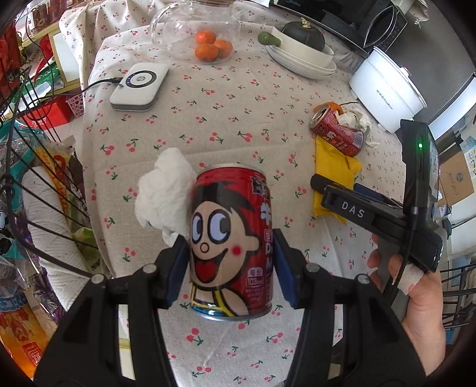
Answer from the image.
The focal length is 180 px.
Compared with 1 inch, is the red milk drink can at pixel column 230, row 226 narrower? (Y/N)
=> N
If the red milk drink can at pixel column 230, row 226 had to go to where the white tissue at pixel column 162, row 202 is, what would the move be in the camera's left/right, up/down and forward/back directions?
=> 2 inches left / 0 inches up / 1 inch forward
